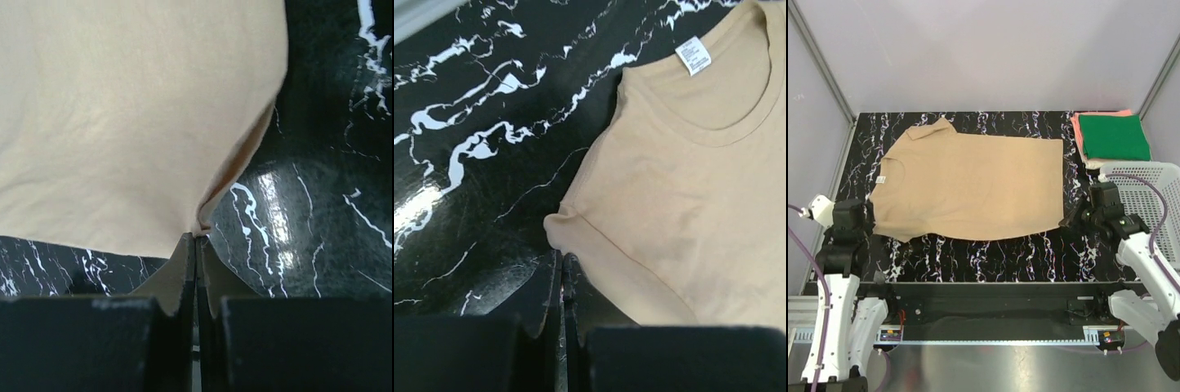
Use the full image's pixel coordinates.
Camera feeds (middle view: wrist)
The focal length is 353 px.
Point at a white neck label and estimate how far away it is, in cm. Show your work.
Pixel: (692, 56)
Edge pixels: (685, 43), (702, 69)
Size in pixels = sqrt((702 - 685)**2 + (69 - 43)**2) = 31 px
Physical size ~ 3.1 cm
Depth = focal length * physical size / size in pixels = 353 * 3.1 / 31 = 35.3 cm
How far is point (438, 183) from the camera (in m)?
0.28
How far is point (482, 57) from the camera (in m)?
0.29
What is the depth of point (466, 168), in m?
0.28
